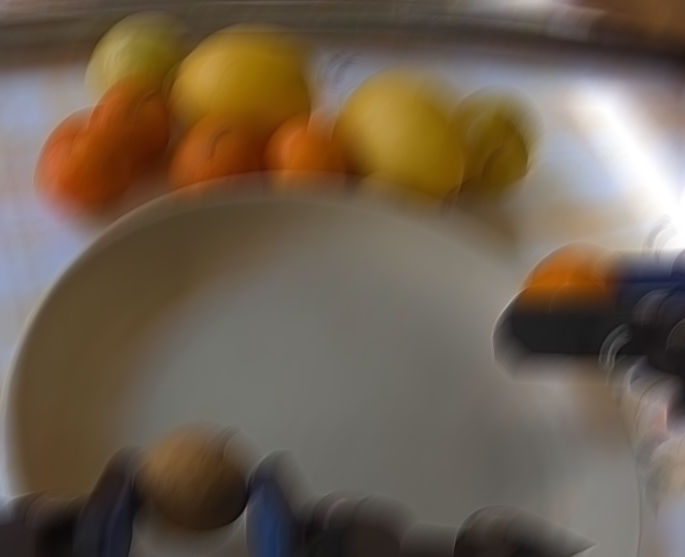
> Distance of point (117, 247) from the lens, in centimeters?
21.8 centimetres.
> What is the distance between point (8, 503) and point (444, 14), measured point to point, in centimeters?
40.5 centimetres.
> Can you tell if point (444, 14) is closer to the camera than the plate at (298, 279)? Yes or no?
No.
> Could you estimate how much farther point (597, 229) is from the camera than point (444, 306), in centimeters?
8.6 centimetres.
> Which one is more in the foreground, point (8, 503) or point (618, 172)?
Point (8, 503).
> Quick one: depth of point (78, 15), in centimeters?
33.9 centimetres.
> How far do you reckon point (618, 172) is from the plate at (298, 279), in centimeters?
24.7 centimetres.
